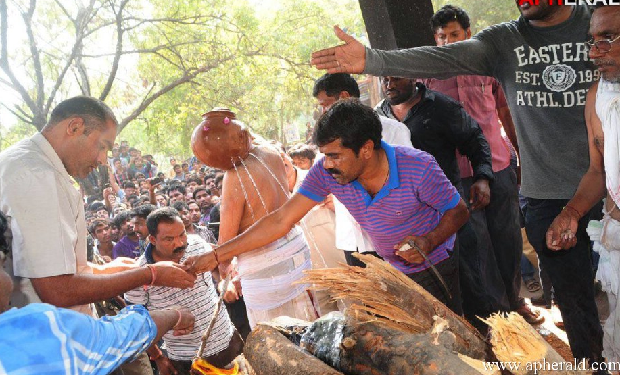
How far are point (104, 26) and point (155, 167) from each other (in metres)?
5.19

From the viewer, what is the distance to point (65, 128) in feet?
9.08

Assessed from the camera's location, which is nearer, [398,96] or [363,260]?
[363,260]

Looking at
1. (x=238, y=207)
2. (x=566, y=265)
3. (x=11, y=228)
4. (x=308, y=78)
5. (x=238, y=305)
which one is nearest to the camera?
(x=11, y=228)

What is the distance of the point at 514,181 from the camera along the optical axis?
431 centimetres

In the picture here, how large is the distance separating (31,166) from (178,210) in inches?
154

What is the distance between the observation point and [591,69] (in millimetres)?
2735

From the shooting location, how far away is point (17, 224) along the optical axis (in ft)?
7.84

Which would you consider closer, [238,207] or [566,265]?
[566,265]

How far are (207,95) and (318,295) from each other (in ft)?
38.5

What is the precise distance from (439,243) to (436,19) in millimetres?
2464

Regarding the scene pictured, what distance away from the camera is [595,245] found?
2.60 meters

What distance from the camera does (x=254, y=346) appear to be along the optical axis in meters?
1.91

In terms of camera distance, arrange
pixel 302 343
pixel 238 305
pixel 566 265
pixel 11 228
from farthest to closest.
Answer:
pixel 238 305, pixel 566 265, pixel 11 228, pixel 302 343

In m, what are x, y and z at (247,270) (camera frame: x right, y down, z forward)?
(-0.45, 0.61, 3.54)

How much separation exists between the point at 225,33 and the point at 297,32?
7.57 feet

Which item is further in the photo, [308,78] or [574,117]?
[308,78]

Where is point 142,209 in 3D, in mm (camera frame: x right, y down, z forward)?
(-2010, 267, 5834)

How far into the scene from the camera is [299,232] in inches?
148

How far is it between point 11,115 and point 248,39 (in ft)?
29.1

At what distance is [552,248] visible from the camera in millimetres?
2509

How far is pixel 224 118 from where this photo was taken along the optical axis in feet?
10.9

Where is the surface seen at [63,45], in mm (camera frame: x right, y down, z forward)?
(-7077, -4086, 13996)
